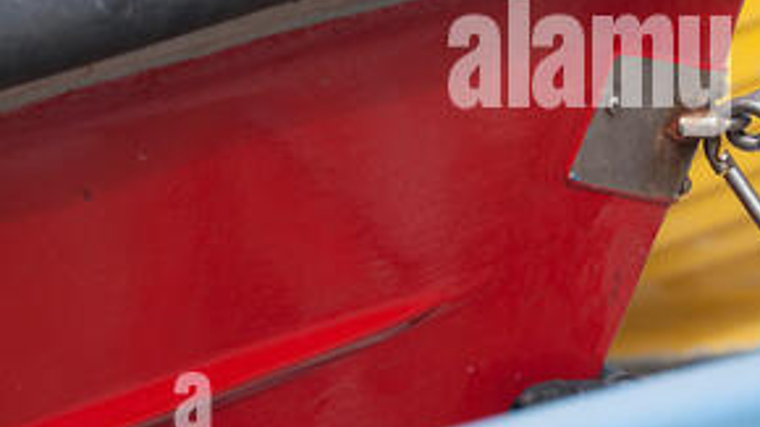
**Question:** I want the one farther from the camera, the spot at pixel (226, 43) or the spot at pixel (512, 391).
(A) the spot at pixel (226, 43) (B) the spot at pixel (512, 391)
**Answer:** B

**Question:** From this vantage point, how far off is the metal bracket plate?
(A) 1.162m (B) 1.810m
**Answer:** A

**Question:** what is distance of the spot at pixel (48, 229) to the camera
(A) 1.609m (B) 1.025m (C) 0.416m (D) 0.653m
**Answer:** B

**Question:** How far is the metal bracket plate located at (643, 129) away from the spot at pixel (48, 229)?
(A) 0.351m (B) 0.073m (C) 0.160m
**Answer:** A

